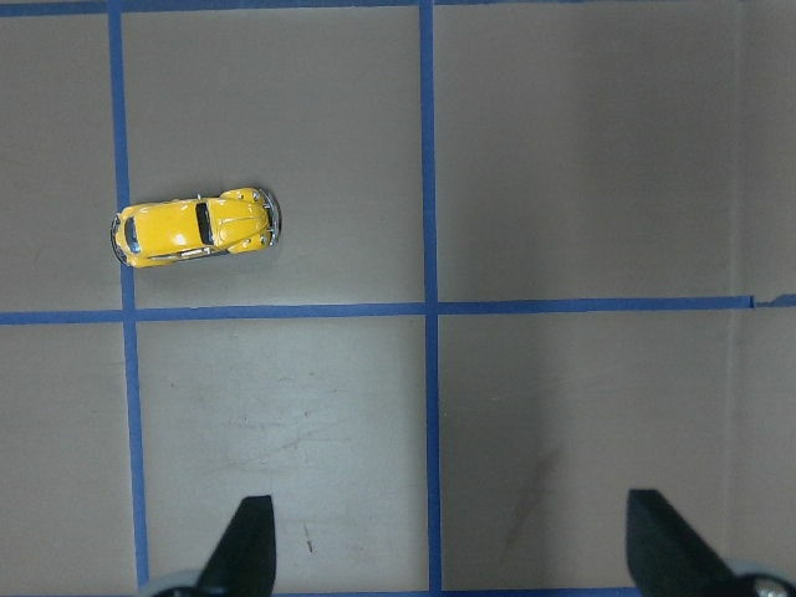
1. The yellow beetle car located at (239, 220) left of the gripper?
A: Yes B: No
A
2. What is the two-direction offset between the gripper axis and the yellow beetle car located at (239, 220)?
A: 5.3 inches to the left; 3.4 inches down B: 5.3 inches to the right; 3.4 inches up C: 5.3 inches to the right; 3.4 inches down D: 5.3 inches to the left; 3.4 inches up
D
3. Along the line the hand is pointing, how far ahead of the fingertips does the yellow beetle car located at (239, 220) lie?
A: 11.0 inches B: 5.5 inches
A
